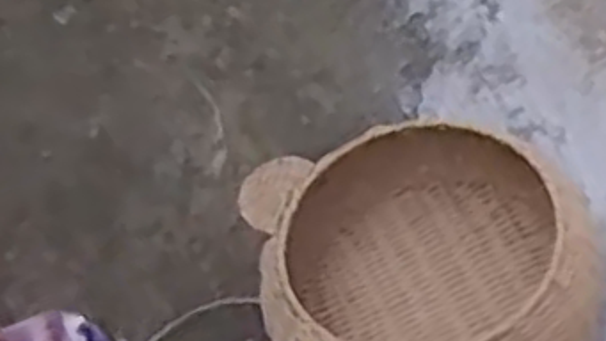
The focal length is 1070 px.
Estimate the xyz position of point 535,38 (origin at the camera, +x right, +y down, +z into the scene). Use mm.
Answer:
(278, -158, 1267)

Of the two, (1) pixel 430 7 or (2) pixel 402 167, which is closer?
(2) pixel 402 167

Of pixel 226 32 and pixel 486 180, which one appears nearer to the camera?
pixel 486 180

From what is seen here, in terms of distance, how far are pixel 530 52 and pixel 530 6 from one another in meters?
0.081

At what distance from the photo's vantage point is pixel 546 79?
3.971 feet

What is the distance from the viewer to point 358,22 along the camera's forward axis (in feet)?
4.337

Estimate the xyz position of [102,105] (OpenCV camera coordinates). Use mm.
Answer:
(-235, -76, 1266)

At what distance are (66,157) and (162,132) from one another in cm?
11.6

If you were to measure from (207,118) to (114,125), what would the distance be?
0.114 m

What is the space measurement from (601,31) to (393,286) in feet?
1.427

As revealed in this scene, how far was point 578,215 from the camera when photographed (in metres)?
0.921

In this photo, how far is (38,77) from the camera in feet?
4.392

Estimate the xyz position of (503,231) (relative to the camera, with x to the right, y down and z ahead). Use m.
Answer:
(0.198, 0.060, 1.047)

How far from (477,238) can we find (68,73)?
1.815ft

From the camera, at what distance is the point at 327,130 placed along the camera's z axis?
1202 millimetres

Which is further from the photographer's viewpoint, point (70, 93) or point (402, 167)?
point (70, 93)

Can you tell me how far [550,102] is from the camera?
118.9 cm

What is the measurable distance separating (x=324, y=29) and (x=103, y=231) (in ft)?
1.240

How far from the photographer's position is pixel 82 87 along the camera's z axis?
127.8 cm

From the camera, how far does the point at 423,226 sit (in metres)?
1.081

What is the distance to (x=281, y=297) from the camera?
0.938 metres
